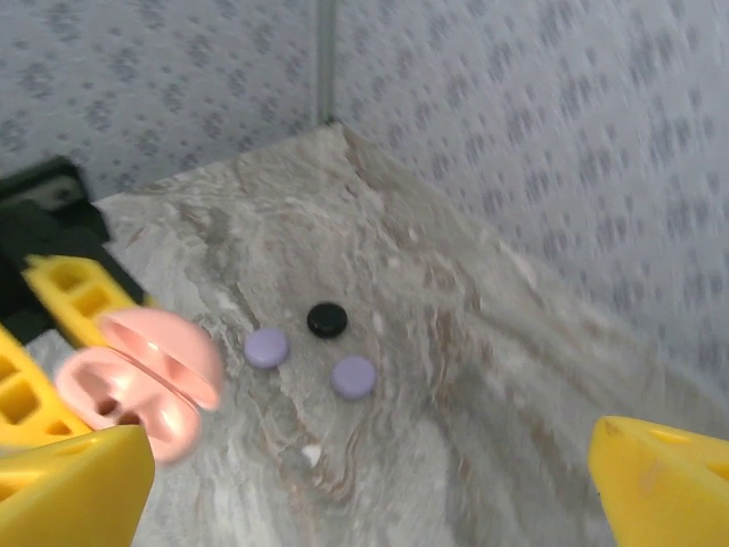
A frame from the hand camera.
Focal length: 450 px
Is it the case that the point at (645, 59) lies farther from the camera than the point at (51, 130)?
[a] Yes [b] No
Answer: [b] No
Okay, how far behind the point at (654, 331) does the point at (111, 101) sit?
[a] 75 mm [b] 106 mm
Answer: [b] 106 mm
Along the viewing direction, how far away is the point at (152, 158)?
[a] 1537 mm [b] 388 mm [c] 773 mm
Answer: [c] 773 mm
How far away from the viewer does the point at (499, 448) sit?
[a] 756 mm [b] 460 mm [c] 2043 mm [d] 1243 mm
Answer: [b] 460 mm
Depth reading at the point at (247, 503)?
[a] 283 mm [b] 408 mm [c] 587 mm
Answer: [b] 408 mm
